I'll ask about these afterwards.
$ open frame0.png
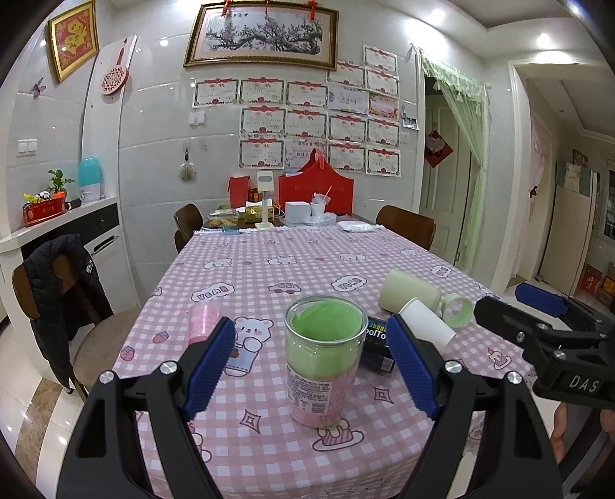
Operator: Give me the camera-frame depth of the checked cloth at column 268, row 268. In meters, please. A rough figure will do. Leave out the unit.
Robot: 0.59
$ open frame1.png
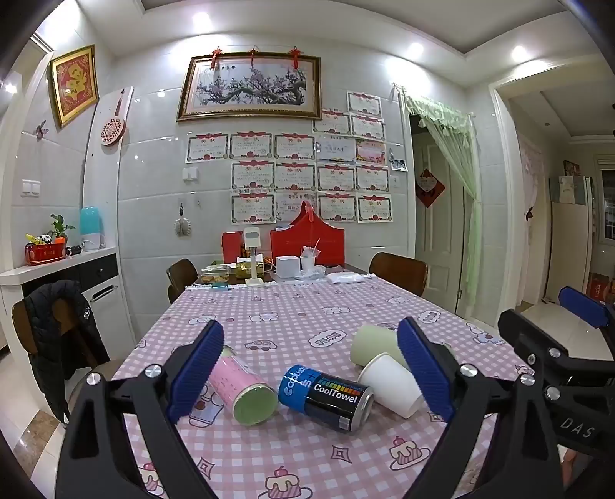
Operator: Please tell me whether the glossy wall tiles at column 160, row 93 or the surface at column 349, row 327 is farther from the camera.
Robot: glossy wall tiles at column 160, row 93
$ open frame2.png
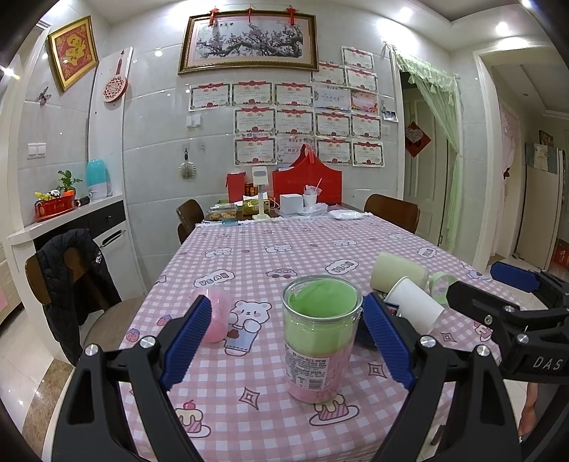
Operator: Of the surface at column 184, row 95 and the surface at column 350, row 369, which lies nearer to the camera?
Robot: surface at column 350, row 369
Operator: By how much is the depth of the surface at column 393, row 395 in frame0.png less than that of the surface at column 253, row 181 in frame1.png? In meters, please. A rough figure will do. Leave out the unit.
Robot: 1.13
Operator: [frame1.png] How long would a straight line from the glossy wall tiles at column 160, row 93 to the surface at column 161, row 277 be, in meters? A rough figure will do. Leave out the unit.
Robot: 1.28
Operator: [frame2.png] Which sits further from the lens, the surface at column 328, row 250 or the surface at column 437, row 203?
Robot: surface at column 437, row 203
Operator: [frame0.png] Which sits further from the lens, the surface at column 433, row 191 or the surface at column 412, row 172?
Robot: surface at column 433, row 191
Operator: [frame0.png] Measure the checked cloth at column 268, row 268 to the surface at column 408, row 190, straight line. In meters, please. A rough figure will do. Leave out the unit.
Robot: 1.43
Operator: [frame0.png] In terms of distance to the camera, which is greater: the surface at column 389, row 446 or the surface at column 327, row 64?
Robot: surface at column 327, row 64
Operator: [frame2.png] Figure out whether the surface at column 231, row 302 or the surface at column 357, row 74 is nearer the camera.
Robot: surface at column 231, row 302
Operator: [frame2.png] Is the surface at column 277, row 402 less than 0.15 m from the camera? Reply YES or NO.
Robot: NO
